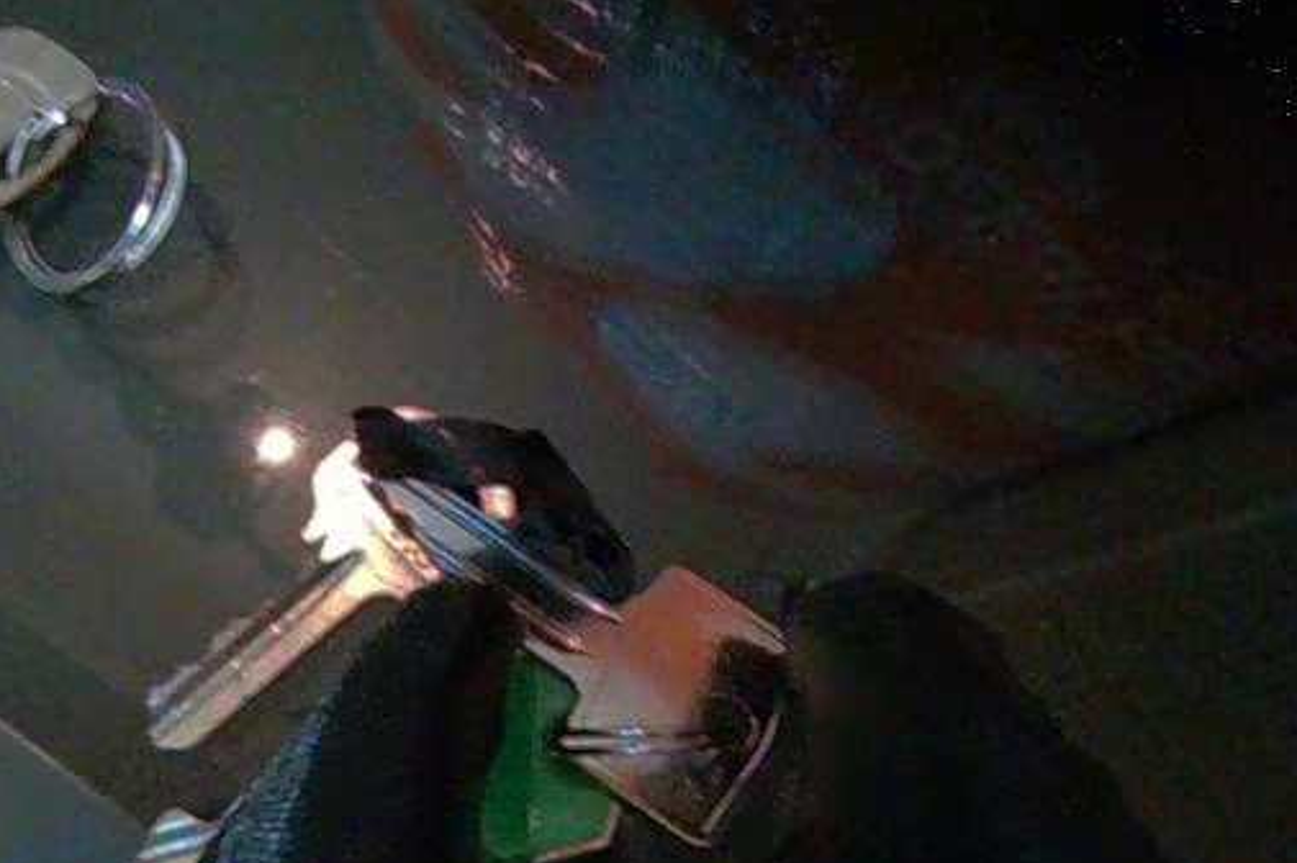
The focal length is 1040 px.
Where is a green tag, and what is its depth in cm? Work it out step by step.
Pixel: (548, 812)
Opposite edges: (550, 669), (550, 861)
Span in pixels = 861 - 669 = 192 px
True span ≈ 1.9 cm
Distance = focal length × true span / span in pixels = 1040 × 1.9 / 192 = 10.3 cm
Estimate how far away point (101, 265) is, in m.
0.117
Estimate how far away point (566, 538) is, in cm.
12.4
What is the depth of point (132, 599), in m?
0.115
